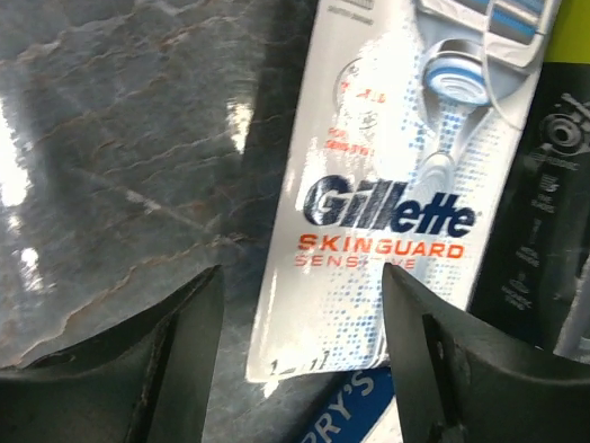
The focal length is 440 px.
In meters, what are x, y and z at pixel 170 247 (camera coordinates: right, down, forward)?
(-0.045, 0.009, 0.161)

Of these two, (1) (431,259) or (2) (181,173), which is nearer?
(2) (181,173)

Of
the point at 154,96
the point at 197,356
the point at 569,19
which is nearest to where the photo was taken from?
the point at 197,356

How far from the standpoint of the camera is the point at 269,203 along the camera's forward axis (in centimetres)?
17.1

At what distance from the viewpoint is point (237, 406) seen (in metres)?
0.200

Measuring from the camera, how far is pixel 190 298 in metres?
0.111

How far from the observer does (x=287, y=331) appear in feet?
0.541

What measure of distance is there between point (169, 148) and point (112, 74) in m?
0.028

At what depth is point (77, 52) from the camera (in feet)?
0.424

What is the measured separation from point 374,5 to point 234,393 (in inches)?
6.52

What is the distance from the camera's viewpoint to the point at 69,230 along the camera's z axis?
146mm

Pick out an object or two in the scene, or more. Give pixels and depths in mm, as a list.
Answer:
- Gillette card (391,164): 162 mm
- black box (582,220): 183 mm

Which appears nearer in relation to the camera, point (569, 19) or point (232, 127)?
point (232, 127)

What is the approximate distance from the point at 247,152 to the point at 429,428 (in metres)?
0.108

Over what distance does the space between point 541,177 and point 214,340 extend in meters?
0.163

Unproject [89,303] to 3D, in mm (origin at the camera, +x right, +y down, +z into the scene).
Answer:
(-72, 29, 157)

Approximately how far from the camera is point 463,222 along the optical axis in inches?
7.38

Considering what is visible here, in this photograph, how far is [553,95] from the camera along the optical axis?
0.193m
